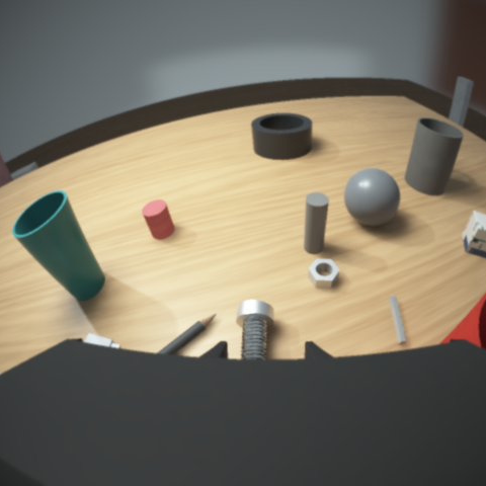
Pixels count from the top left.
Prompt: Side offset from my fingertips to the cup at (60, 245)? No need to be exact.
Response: Left by 187 millimeters.

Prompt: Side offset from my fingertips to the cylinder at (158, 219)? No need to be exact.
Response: Left by 123 millimeters.

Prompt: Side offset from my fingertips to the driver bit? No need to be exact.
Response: Right by 114 millimeters.

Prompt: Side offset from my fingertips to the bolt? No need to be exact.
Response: Left by 9 millimeters.

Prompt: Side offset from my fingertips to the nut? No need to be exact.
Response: Right by 59 millimeters.

